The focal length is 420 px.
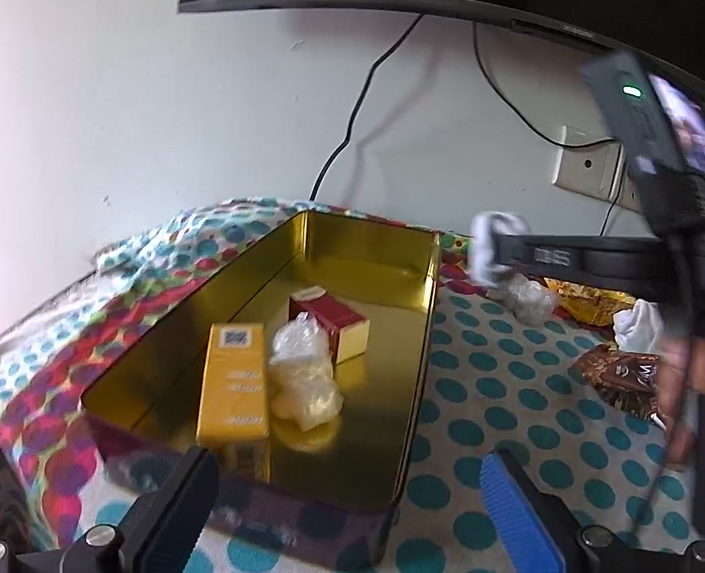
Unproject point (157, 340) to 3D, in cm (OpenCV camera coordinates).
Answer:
(-11.4, 2.9, 22.3)

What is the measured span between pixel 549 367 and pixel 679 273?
230mm

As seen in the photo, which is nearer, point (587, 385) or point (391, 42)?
point (587, 385)

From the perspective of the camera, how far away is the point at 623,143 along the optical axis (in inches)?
4.99

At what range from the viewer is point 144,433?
0.675ft

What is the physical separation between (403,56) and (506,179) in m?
0.21

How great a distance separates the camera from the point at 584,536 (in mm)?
62

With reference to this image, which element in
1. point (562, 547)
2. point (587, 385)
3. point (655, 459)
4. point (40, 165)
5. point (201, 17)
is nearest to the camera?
point (562, 547)

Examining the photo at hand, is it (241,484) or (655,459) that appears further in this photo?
(655,459)

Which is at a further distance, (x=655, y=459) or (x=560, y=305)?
(x=560, y=305)

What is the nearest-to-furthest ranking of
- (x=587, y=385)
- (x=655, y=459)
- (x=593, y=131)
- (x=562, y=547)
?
(x=562, y=547), (x=655, y=459), (x=587, y=385), (x=593, y=131)

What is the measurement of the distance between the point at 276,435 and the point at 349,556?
0.09 metres

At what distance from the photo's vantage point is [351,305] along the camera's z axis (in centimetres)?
37.2

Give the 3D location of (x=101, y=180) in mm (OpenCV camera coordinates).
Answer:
(-464, -212, 654)

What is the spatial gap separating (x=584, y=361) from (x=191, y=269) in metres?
0.38

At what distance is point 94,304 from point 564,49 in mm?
793

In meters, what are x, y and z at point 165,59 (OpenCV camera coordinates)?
(-0.292, -0.370, 0.540)

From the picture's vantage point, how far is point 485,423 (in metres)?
0.25

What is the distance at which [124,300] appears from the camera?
0.34 m

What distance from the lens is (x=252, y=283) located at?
351 millimetres

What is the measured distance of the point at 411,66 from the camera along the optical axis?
1.583 ft

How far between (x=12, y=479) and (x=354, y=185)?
52.6 centimetres

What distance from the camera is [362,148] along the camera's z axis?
543 mm
